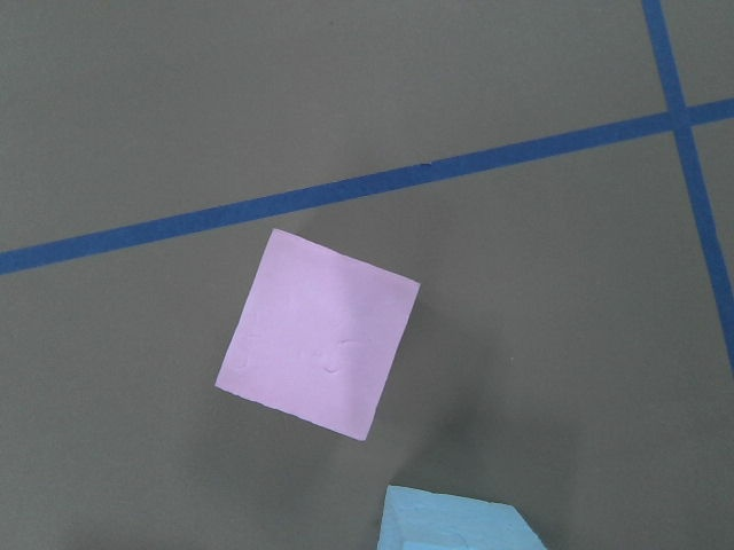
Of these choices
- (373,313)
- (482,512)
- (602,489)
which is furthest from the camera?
(602,489)

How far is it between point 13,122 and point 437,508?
260 millimetres

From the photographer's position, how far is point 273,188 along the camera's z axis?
0.828ft

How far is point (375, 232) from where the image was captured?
255 millimetres

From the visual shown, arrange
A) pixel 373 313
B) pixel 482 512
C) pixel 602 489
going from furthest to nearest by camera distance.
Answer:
pixel 602 489
pixel 482 512
pixel 373 313

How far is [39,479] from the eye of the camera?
239mm

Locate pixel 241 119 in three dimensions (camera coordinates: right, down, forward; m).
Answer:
(-0.060, -0.075, 0.252)

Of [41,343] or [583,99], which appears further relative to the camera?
[583,99]

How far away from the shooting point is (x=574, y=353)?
0.852 feet

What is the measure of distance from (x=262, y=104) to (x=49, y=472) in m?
0.195

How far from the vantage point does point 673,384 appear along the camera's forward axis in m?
0.263

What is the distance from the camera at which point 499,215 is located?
260 mm

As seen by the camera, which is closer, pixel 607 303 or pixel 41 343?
pixel 41 343

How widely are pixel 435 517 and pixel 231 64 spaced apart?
22.4 centimetres

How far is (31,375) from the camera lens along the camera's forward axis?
0.789ft

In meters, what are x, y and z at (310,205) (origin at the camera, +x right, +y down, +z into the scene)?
(-0.027, -0.034, 0.253)

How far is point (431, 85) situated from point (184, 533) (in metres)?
0.241

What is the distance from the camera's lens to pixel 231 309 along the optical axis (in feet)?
0.814

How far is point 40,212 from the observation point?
0.244 meters

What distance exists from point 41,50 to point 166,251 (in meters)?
0.111

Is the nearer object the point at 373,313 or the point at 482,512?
the point at 373,313

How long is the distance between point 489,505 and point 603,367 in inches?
3.42

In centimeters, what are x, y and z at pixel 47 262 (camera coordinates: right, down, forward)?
(-14.6, -0.7, 24.3)
